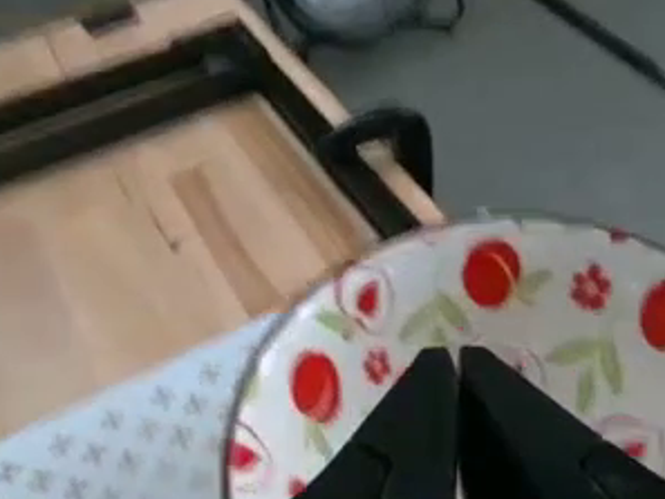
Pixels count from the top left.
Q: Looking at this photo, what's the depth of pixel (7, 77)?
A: 62.9cm.
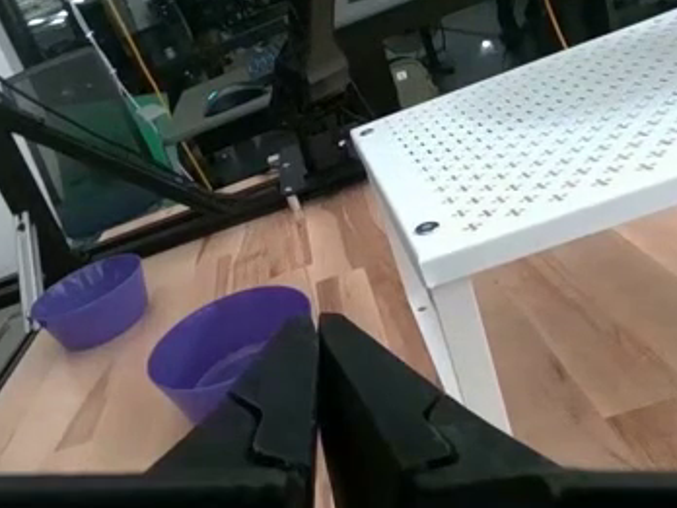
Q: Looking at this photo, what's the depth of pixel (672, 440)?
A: 30.9cm.
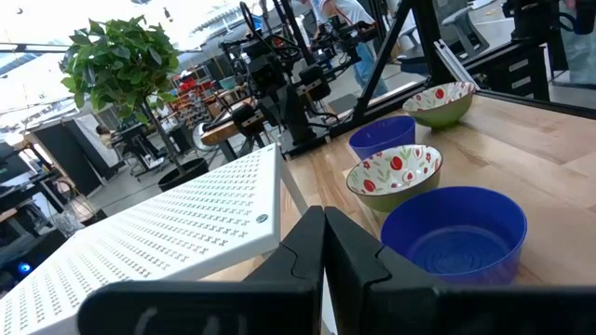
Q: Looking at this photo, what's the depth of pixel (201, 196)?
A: 32.9cm.
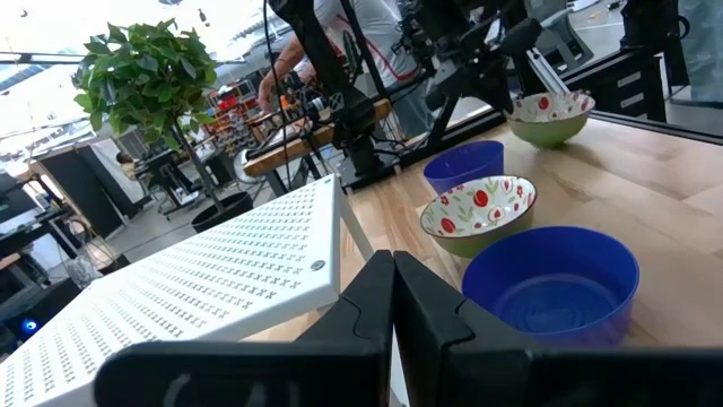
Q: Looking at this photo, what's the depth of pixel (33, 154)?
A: 360.0cm.
